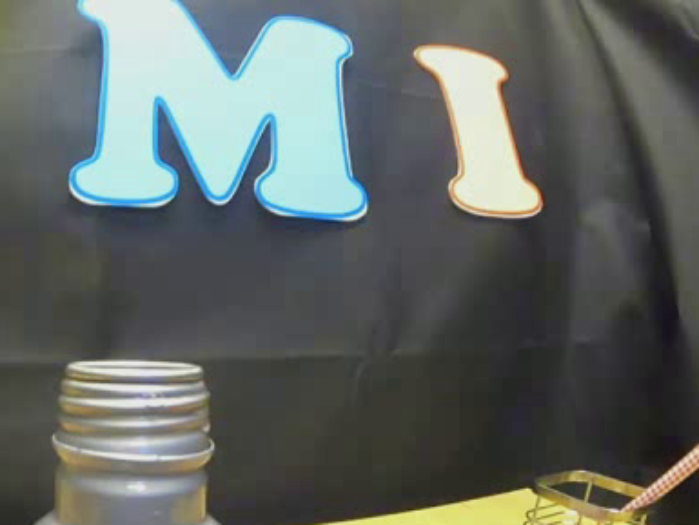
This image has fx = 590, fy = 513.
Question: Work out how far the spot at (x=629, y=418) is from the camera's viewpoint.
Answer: ~89.4 centimetres

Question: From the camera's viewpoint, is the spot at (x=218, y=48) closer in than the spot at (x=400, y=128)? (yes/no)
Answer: yes

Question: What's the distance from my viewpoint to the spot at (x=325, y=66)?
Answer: ~69.0 centimetres

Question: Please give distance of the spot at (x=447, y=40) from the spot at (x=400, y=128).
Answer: ~22.9 centimetres

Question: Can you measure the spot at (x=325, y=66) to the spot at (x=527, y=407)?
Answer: ~57.2 centimetres

